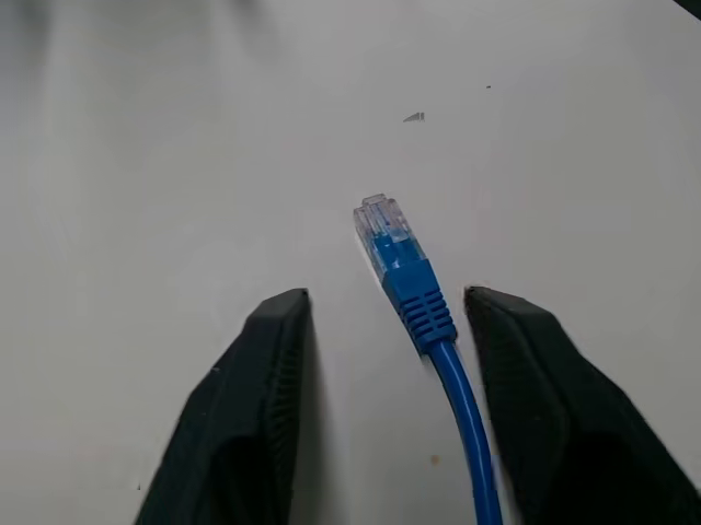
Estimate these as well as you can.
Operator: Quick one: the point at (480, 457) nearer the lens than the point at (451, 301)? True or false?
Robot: true
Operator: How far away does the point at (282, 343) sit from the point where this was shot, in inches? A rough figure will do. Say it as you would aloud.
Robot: three inches
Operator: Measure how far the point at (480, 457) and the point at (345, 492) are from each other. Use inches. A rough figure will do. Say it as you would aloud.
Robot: one inch
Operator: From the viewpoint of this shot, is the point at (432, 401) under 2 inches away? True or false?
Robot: false
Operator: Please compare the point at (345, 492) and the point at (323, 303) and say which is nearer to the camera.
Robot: the point at (345, 492)
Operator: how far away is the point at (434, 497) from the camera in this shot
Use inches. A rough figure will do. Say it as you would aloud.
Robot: three inches
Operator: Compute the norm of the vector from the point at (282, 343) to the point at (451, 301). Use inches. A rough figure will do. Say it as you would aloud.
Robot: two inches
